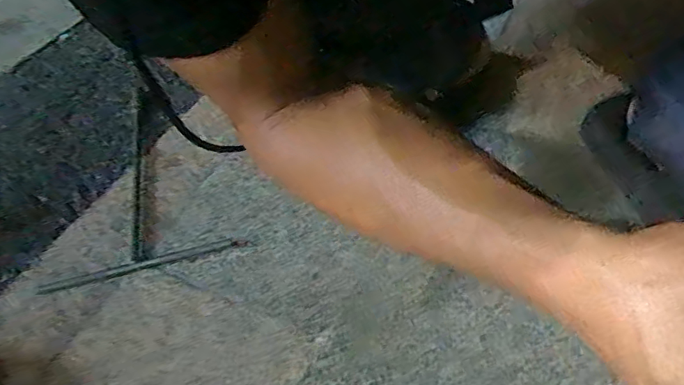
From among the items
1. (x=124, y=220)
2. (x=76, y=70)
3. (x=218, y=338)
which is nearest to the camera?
(x=218, y=338)

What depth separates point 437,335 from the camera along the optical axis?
0.46m

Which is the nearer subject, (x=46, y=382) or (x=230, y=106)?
(x=230, y=106)

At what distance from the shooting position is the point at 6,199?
0.63 metres

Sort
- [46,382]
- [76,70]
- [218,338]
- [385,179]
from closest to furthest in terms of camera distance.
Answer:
[385,179], [46,382], [218,338], [76,70]

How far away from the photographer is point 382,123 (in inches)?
11.88

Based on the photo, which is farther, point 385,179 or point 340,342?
point 340,342

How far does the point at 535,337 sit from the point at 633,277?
263 millimetres

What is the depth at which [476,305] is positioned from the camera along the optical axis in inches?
18.48

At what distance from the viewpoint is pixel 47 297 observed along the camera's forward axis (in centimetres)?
52.5

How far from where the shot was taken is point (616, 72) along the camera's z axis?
633 mm

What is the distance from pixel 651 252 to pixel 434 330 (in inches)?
10.83

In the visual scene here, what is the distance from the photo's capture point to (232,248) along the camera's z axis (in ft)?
1.76

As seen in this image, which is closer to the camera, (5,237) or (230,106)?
(230,106)

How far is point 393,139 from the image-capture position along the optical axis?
0.29 m

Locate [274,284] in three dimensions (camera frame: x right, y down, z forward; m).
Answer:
(-0.061, 0.083, 0.506)

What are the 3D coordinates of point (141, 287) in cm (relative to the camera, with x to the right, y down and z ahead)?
(-18.4, 8.7, 51.4)

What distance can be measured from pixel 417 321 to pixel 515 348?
0.08 metres

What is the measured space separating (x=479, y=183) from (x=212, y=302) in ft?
1.02

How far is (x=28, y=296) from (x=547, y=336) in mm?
460

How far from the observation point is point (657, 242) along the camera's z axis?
0.20 m

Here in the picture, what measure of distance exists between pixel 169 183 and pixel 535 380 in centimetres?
40.4

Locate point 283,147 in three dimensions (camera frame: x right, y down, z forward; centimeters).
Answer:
(-3.4, -2.6, 32.7)
